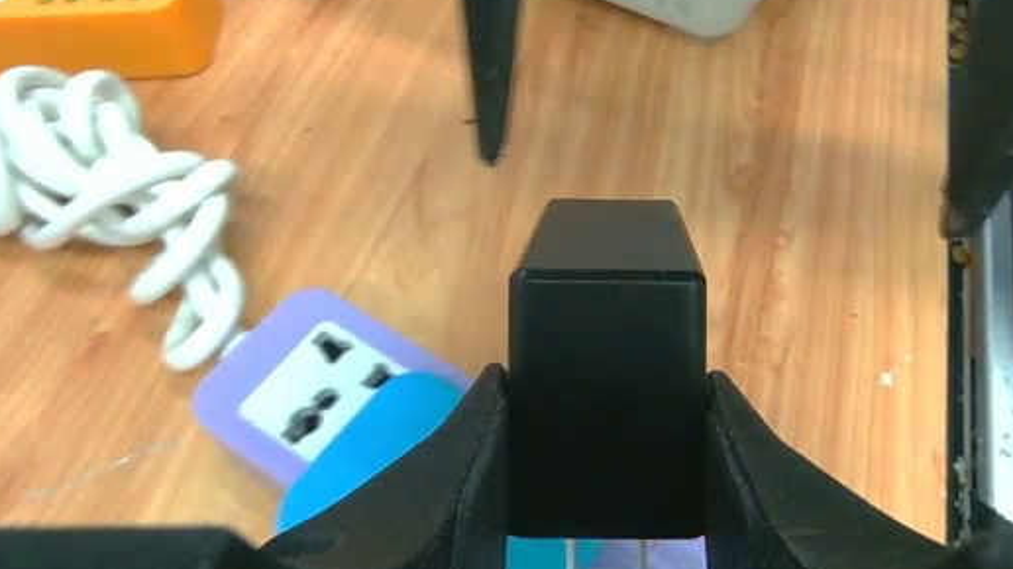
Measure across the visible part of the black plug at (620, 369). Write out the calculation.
Real span: about 2.9 cm
Edges: (511, 369), (703, 369)
Span in the image = 703 - 511 = 192 px
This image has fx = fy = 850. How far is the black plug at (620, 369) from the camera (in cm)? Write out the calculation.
Depth = focal length * real span / span in the image = 850 * 2.9 / 192 = 12.8 cm
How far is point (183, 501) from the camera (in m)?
0.234
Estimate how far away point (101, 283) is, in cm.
27.2
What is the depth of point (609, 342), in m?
0.126
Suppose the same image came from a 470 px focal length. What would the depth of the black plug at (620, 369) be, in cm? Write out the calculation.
Depth = focal length * real span / span in the image = 470 * 2.9 / 192 = 7.1 cm
